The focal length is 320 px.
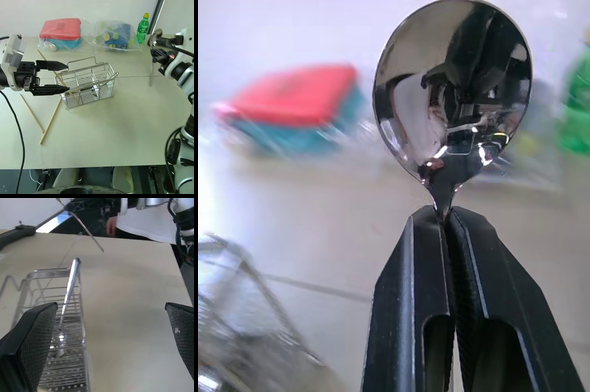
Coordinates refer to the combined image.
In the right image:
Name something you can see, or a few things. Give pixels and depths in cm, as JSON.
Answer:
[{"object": "metal spoon", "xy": [453, 91], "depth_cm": 10.3}]

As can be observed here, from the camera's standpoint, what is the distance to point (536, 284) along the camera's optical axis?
0.07 m

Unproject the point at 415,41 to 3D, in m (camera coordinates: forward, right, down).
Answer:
(0.101, 0.007, -0.048)

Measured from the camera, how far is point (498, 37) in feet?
0.32

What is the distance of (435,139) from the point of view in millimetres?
106

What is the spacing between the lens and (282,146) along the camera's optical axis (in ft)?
1.82

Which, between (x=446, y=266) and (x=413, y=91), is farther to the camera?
(x=413, y=91)

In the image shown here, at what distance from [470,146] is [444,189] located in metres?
0.02

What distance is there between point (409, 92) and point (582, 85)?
0.42 m

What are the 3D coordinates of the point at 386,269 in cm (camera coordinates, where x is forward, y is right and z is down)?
(7.0, -0.2, 1.6)

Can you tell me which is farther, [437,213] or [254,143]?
[254,143]

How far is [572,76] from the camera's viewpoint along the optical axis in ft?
1.40

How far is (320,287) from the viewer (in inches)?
13.02

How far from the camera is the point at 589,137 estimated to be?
44.9 cm

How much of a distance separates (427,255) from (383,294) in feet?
0.04

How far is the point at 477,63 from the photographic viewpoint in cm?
10.0

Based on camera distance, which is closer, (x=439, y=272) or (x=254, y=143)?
(x=439, y=272)
